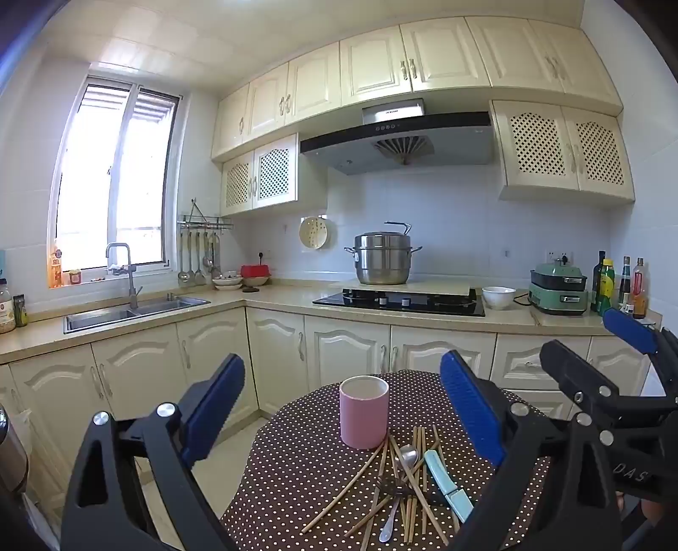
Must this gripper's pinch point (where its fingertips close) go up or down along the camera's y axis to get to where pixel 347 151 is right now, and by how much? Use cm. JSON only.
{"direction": "up", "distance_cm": 69.4}

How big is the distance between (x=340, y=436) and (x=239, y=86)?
7.050 feet

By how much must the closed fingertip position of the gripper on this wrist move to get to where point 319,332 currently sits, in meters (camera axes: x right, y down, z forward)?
(-0.093, 0.176, 0.991)

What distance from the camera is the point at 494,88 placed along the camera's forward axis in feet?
2.451

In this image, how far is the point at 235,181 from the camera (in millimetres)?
1654

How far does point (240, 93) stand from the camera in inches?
55.97

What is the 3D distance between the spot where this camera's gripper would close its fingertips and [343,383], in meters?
0.311

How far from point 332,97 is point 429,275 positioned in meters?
1.111

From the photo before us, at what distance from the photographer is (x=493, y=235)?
47.71 inches

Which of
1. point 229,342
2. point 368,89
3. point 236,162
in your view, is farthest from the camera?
point 236,162

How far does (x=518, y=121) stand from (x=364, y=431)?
131.2cm

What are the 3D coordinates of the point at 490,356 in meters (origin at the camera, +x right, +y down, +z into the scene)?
(0.526, 0.255, 0.792)

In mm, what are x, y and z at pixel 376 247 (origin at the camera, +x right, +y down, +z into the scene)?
(158, -164, 1158)

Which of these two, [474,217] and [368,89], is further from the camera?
[474,217]

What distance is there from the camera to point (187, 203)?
1.498m

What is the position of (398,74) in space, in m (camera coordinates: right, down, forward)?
(0.273, -0.992, 0.918)

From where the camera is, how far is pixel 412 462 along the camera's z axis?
317 mm

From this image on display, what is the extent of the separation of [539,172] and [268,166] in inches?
59.40

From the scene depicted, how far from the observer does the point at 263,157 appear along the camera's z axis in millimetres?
1506

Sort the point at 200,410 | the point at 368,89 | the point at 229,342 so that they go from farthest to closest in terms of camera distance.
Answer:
the point at 229,342 > the point at 368,89 > the point at 200,410

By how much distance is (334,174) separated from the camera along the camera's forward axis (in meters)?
1.621

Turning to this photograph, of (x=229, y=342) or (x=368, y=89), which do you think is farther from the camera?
(x=229, y=342)

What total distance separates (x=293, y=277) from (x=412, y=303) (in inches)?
41.13

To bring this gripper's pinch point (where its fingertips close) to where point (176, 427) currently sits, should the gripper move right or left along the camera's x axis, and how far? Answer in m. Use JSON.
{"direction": "left", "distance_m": 0.060}

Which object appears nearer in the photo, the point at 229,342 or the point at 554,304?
the point at 554,304

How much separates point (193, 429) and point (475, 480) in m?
0.394

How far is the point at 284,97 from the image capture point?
1.243 metres
